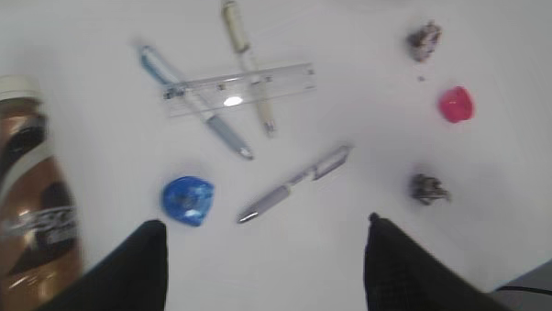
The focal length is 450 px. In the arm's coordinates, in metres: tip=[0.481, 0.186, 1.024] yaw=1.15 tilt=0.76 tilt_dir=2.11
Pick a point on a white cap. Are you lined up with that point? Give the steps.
White cap: at (6, 87)
Spot straight below the gripper: (99, 243)
Gap right in the image ~ -0.074 m
Gap up in the image ~ 0.102 m
Image right, in the arm's axes = (cos(yaw), sin(yaw)) = (cos(1.15), sin(1.15)) = (0.408, 0.913)
Image up, in the arm's axes = (-sin(yaw), cos(yaw)) = (-0.913, 0.408)
Move = gap right * image right + gap up * image up = -0.074 * (0.408, 0.913) + 0.102 * (-0.913, 0.408) = (-0.123, -0.026) m
New position = tip + move = (0.481, 0.186) + (-0.123, -0.026) = (0.358, 0.160) m
Distance to move = sqrt((-0.123)**2 + (-0.026)**2) = 0.126 m
Lined up (within 0.02 m)? 0.126 >= 0.02, so no
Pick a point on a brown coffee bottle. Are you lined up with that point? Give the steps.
Brown coffee bottle: at (29, 223)
Spot straight below the gripper: (99, 243)
Gap right in the image ~ -0.050 m
Gap up in the image ~ 0.012 m
Image right, in the arm's axes = (cos(yaw), sin(yaw)) = (cos(1.15), sin(1.15)) = (0.408, 0.913)
Image up, in the arm's axes = (-sin(yaw), cos(yaw)) = (-0.913, 0.408)
Move = gap right * image right + gap up * image up = -0.050 * (0.408, 0.913) + 0.012 * (-0.913, 0.408) = (-0.031, -0.041) m
New position = tip + move = (0.481, 0.186) + (-0.031, -0.041) = (0.450, 0.145) m
Distance to move = sqrt((-0.031)**2 + (-0.041)**2) = 0.051 m
Lined up (within 0.02 m)? 0.051 >= 0.02, so no
